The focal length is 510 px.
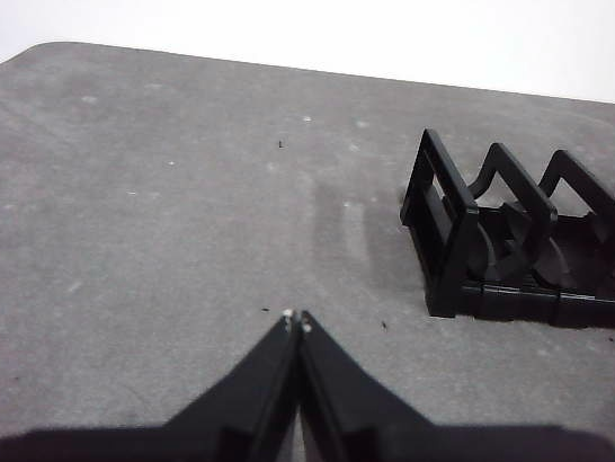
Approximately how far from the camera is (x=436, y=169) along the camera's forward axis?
35.1 centimetres

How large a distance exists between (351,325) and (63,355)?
0.157 metres

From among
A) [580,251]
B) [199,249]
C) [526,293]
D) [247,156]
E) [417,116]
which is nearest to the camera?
[526,293]

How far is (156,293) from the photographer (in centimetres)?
30.4

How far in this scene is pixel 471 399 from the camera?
27.1cm

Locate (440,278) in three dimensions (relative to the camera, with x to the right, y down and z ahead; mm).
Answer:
(81, 29, 313)

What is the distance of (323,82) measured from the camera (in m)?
0.692

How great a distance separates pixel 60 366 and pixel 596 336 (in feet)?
1.024

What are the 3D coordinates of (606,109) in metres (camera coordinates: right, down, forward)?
(0.426, -0.173, 0.741)

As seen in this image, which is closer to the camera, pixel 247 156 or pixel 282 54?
pixel 247 156

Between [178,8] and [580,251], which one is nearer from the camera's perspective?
[580,251]

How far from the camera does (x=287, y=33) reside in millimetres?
719

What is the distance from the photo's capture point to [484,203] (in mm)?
457

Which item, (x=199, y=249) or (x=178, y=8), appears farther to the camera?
(x=178, y=8)

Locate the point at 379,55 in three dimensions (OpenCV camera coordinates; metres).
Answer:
(0.103, -0.253, 0.739)

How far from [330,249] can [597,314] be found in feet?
0.572

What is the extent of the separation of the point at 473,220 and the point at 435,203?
0.260ft

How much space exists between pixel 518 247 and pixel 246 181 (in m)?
0.218

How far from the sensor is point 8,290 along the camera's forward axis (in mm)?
291

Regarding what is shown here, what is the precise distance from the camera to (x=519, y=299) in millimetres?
320

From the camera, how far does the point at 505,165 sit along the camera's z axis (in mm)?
362

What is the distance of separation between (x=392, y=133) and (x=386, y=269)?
0.255 m

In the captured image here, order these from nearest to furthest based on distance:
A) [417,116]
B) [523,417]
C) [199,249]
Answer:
1. [523,417]
2. [199,249]
3. [417,116]
